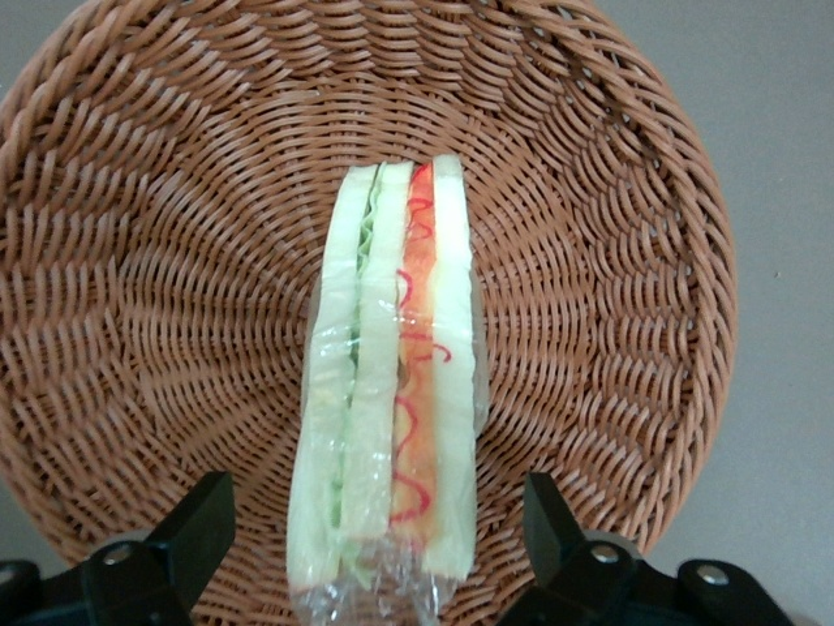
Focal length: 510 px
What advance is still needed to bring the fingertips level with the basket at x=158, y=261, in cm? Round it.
About 7 cm, forward only.
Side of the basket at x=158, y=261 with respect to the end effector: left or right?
Left for the basket at x=158, y=261.
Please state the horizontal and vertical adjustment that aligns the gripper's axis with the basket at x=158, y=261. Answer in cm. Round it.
The gripper should go 10 cm to the left and 7 cm up.
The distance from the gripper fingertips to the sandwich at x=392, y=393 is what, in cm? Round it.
Roughly 4 cm.
